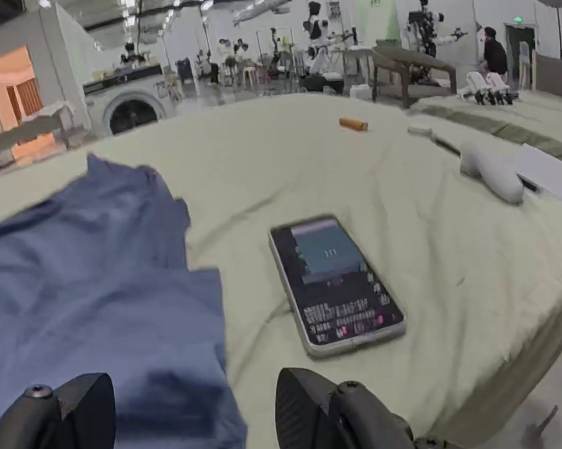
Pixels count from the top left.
Is it more than 1 m from the camera to point 154,163? Reply YES or NO.
NO.
quick check: point 94,63 or point 123,90 closer to cam?
Point 123,90.
How much deeper does point 109,16 sit in the image than point 229,417 in m?
5.809 m.
Tell which is farther away: point 185,116 or point 326,135.
Point 185,116.
how far between point 229,417 and point 123,90
I need it in m.
2.216 m.
Distance between point 326,135 and point 94,63 please
I need it in m.
8.054 m.
